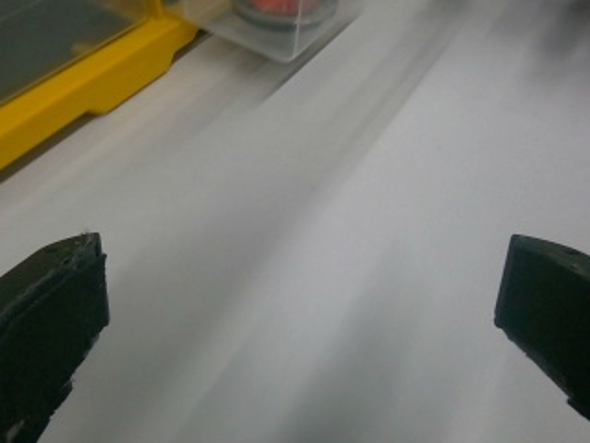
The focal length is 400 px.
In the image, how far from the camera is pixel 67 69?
0.18 meters

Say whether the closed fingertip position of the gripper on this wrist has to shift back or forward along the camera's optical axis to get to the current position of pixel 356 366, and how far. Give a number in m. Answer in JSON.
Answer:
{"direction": "forward", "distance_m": 0.028}

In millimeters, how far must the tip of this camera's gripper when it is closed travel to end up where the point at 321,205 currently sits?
73

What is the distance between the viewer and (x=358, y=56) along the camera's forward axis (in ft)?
0.87

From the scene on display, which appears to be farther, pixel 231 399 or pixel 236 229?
pixel 236 229

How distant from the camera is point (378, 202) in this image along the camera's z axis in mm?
188

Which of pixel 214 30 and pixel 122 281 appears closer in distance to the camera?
pixel 122 281

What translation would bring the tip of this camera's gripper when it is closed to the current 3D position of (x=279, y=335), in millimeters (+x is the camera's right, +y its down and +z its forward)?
(-8, 35, 32)

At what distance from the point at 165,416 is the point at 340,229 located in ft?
0.33

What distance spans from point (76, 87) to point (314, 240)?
5.21 inches

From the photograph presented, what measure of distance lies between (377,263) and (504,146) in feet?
0.35

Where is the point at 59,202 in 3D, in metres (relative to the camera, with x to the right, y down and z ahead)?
(-0.105, -0.009, 0.170)

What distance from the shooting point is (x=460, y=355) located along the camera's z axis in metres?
0.15

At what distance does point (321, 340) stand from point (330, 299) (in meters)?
0.02

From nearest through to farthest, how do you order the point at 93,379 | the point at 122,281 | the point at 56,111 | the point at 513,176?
the point at 93,379
the point at 122,281
the point at 56,111
the point at 513,176

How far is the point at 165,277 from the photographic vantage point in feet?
0.51

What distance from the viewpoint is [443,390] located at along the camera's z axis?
139 millimetres

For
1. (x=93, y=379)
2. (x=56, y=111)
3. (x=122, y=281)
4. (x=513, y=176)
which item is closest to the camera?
(x=93, y=379)

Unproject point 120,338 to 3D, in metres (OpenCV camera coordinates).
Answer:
(-0.063, 0.042, 0.139)

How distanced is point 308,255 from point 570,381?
10.2 cm

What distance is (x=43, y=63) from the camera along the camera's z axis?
0.18 m

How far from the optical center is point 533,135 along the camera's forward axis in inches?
8.86

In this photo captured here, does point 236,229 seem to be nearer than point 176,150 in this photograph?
Yes

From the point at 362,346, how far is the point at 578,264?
0.08 m

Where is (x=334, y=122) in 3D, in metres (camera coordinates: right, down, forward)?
(0.021, -0.054, 0.220)

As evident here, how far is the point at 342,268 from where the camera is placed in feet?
0.54

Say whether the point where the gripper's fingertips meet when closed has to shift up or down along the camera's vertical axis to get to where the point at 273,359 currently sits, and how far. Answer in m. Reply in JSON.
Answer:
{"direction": "down", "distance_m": 0.042}
